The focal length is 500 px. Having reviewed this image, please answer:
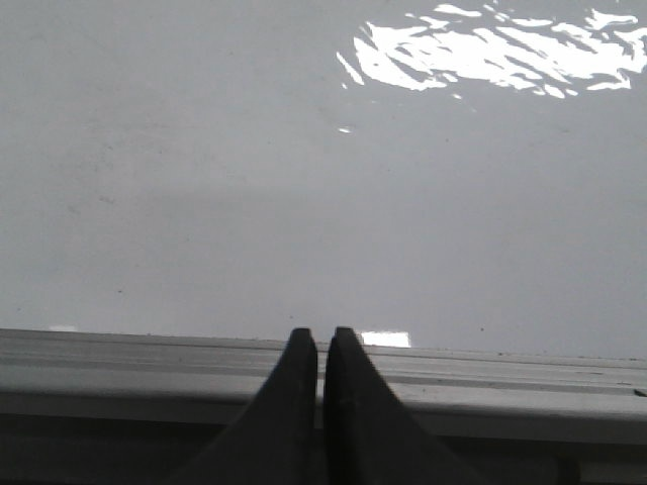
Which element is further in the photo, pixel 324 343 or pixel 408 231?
pixel 408 231

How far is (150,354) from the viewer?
165 millimetres

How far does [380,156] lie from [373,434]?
0.117 metres

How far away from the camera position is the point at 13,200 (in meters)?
0.175

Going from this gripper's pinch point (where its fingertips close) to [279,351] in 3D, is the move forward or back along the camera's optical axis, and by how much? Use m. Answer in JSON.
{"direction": "forward", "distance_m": 0.048}

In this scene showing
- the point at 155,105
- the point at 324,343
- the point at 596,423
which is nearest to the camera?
the point at 324,343

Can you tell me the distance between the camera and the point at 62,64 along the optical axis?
7.16 inches

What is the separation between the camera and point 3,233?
0.173 metres

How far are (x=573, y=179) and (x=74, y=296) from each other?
0.175 metres

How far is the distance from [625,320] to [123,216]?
172 mm

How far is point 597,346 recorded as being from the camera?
16.4cm

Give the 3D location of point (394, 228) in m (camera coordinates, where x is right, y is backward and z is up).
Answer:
(0.024, -0.171, -0.002)

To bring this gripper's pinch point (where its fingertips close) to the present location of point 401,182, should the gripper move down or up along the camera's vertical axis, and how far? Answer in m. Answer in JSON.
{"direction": "up", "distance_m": 0.047}

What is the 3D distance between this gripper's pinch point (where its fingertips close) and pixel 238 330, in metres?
0.058

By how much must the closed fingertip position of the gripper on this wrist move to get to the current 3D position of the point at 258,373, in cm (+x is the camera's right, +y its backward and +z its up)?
(-2.1, -4.6, -1.6)

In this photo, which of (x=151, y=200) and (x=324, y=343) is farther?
(x=151, y=200)

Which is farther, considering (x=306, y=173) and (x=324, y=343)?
(x=306, y=173)

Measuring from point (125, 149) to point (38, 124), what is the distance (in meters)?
0.032

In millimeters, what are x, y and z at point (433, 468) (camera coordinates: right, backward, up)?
(14, -65, -32)

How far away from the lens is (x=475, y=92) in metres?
0.182

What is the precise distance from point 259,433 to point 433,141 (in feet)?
0.423

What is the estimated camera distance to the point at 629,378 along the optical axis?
0.163m

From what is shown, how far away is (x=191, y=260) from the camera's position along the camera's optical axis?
0.171 metres

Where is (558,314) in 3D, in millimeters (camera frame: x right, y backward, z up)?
(77, -166, -30)

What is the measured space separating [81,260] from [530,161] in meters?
0.159

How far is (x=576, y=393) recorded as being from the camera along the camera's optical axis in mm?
162

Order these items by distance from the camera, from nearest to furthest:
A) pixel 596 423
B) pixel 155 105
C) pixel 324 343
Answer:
pixel 324 343
pixel 596 423
pixel 155 105
